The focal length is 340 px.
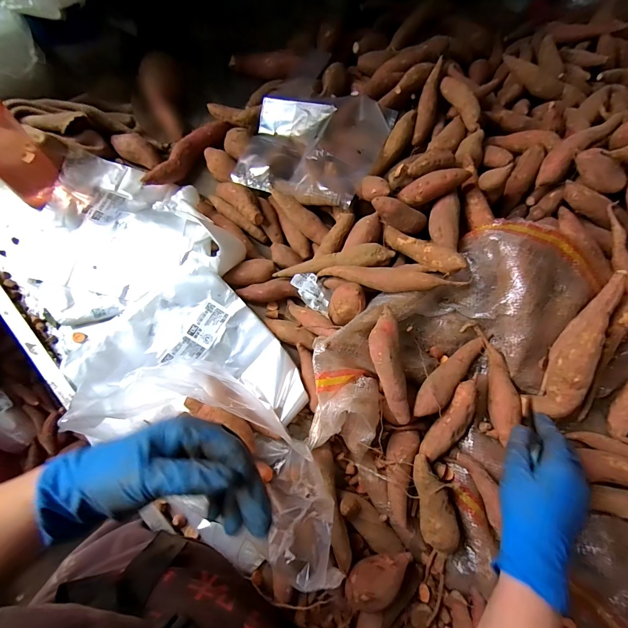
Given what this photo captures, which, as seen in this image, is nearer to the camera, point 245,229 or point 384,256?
point 384,256

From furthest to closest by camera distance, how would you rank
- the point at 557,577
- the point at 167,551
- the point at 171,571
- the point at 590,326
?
the point at 590,326 > the point at 167,551 > the point at 171,571 > the point at 557,577

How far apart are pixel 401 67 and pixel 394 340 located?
50.5 centimetres

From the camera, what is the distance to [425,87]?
1.858 feet

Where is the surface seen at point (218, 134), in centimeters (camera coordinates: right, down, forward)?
(-16.5, -31.2, 59.8)

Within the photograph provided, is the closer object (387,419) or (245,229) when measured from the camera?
(387,419)

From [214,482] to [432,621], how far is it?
35.4cm

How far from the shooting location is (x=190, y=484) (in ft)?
0.706

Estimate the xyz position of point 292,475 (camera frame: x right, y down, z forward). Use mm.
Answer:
(-23, 176, 375)

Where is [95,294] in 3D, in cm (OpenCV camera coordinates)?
(-30.7, -2.8, 48.3)

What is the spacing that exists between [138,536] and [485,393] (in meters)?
0.445

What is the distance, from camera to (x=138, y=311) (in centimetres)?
46.6

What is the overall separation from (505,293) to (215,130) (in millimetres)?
526

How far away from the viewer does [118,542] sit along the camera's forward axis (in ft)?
1.304

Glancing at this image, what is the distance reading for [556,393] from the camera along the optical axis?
381 millimetres

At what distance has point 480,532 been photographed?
0.380 m

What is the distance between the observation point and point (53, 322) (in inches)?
19.03

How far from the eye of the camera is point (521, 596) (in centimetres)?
26.9

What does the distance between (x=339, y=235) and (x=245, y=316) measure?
0.579ft

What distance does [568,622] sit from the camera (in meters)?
0.378

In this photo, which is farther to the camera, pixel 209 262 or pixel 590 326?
pixel 209 262

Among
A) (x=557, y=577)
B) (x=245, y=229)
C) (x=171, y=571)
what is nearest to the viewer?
(x=557, y=577)

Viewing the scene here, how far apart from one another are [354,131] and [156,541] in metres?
0.604
